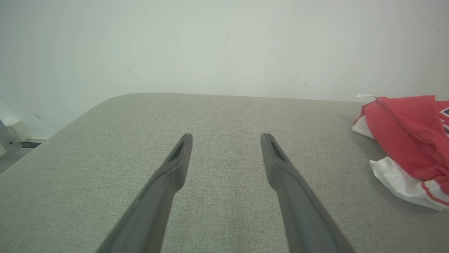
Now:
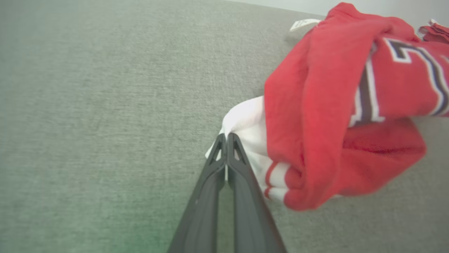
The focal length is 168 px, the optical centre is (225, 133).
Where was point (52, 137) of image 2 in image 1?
[175, 223]
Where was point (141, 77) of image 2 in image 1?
[223, 179]
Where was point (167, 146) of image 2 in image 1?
[246, 234]
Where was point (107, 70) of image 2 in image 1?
[201, 174]
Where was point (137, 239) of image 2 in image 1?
out of view
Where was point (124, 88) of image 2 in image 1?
[213, 187]
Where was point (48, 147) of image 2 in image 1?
[174, 231]
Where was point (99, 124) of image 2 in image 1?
[202, 215]
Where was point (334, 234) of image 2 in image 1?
out of view
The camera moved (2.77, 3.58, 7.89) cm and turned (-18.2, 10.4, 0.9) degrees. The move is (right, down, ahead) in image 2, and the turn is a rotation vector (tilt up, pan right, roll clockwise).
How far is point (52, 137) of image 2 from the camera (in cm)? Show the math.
In image 1: (175, 223)
Lens distortion: too large to triangulate
Depth ≈ 10.1 cm
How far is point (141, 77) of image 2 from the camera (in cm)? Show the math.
In image 1: (223, 179)
Lens distortion: small
Corrected for the turn = (223, 179) rotated by (18.2, -10.4, -0.9) degrees = (193, 125)
Disparity in x = 193 - 141 = 52 px
Pixels from centre = 193 - 225 = -32 px
Depth = (focal length * move right - pixels from centre * move ahead) / disparity = (168 * 2.77 - (-32) * 7.89) / 52 = (465.36 - (-252.48)) / 52 = 717.84 / 52 = 13.8 cm
